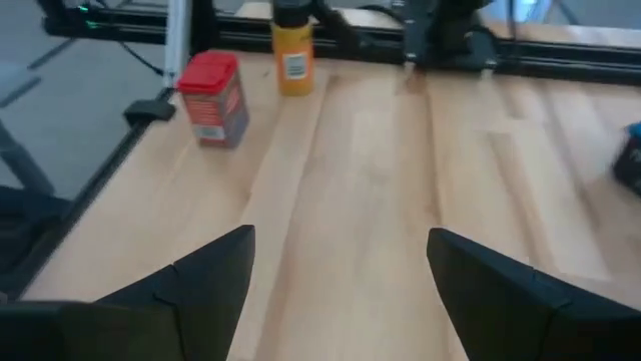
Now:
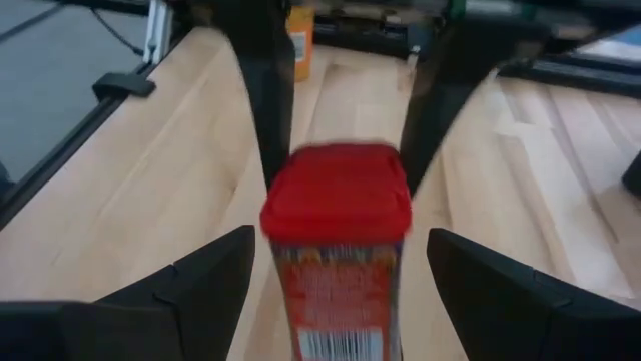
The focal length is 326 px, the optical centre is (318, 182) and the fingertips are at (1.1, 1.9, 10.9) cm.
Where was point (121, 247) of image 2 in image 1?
[155, 253]
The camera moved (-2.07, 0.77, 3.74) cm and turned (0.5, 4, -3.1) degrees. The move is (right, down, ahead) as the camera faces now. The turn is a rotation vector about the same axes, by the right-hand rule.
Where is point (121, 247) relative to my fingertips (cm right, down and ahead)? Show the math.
Same point in image 1: (155, 253)
Lens distortion: small
Corrected for the turn = (155, 253) rotated by (-0.5, -4, 3.1) degrees = (121, 249)
Shift in y = 249 - 247 = 2 px, too small to triangulate
Estimated depth ≈ 23.3 cm
Right of the camera = (x - centre x) · depth / focal length = (121 - 318) · 23.3 / 326 = -14.1 cm
Down from the camera = (y - centre y) · depth / focal length = (247 - 182) · 23.3 / 326 = 4.6 cm
From the fingertips = (right, down, depth) - fingertips = (-14.1, 4.6, 23.3) - (1.1, 1.9, 10.9) = (-15.2, 2.7, 12.4) cm
Between the fingers? no
